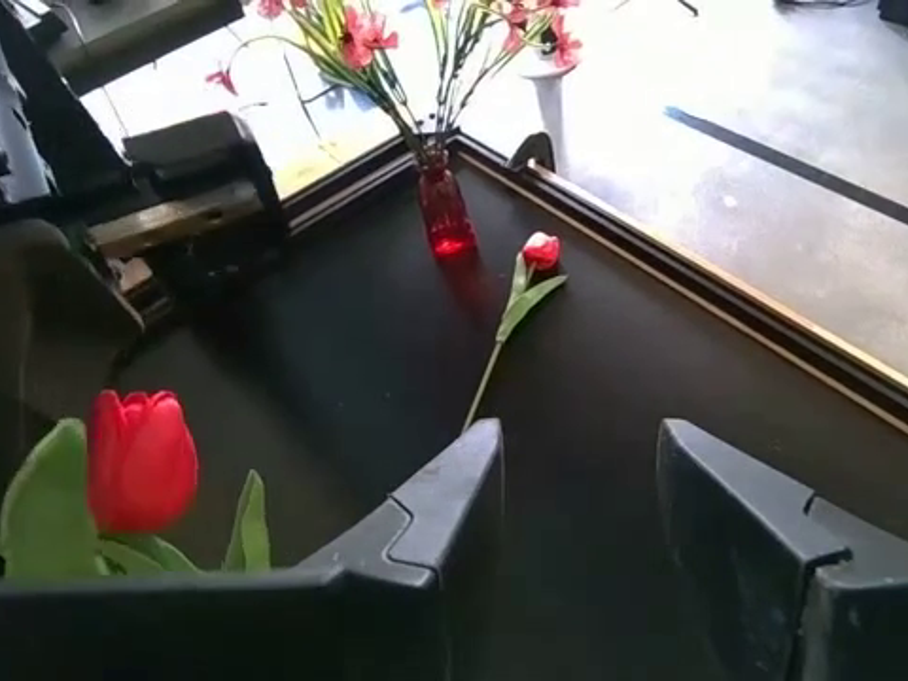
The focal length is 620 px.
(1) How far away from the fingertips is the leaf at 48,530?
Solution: 136 millimetres.
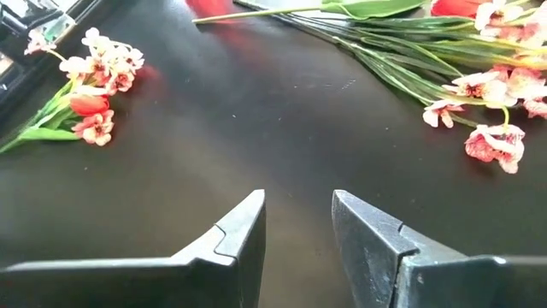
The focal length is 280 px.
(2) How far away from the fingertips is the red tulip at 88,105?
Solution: 348 millimetres.
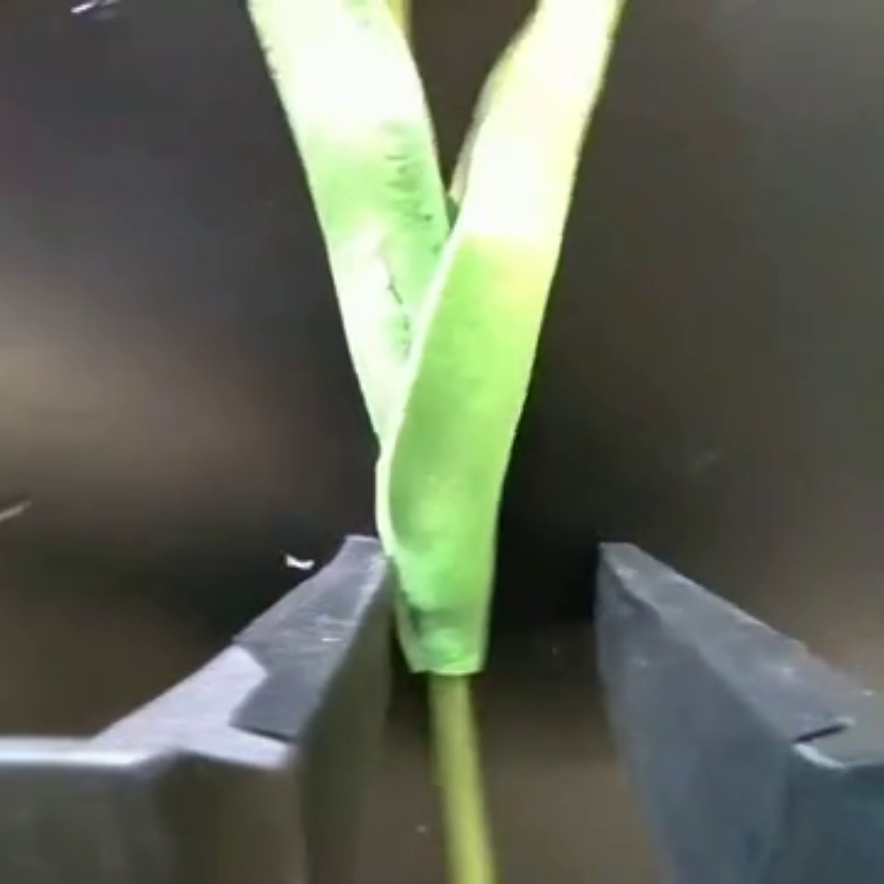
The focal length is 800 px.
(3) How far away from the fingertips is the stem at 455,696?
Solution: 18 millimetres.
